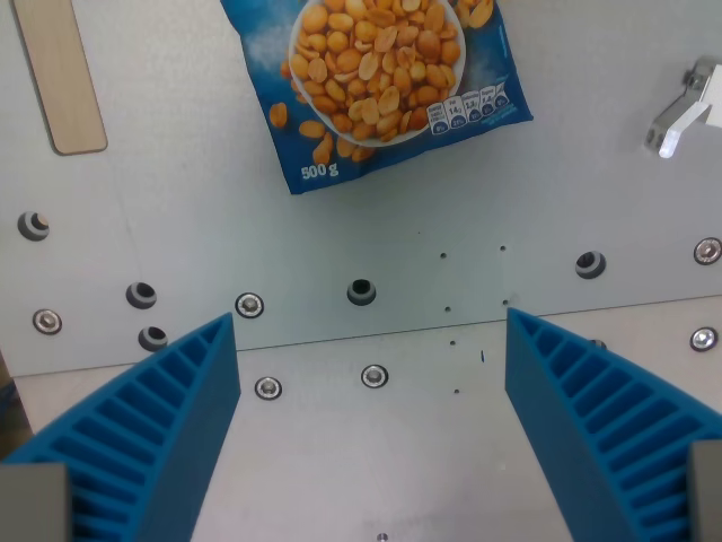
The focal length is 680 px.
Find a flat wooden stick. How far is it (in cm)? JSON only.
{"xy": [62, 73], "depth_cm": 36.9}
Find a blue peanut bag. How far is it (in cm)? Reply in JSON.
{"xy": [377, 84], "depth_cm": 34.8}
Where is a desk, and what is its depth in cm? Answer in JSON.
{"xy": [632, 169], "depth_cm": 39.5}
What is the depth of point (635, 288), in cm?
42.6
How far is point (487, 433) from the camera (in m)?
0.472
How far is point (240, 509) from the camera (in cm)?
49.8
